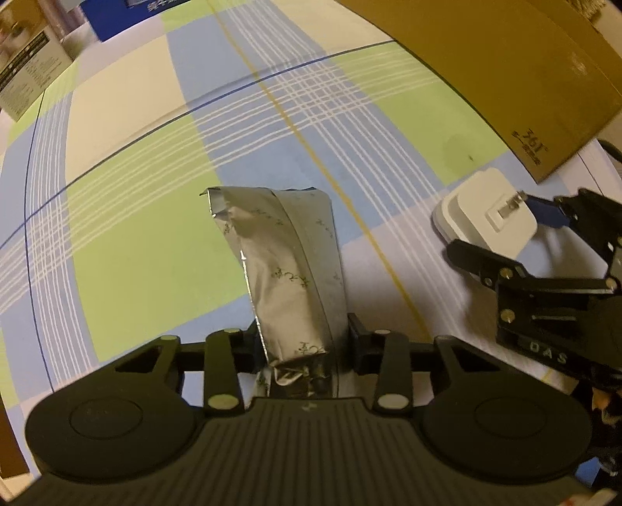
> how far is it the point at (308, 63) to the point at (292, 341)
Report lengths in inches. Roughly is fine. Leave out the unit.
10
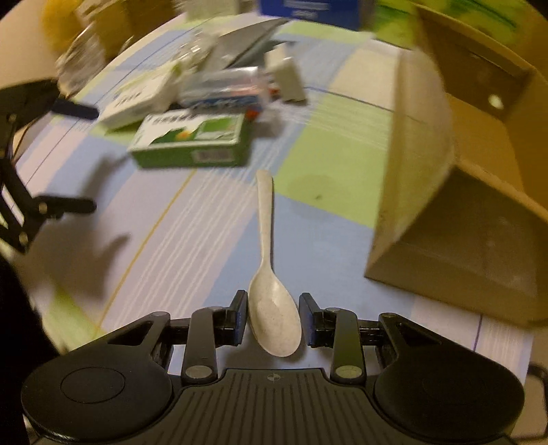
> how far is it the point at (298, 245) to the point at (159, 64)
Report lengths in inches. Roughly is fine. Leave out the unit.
16
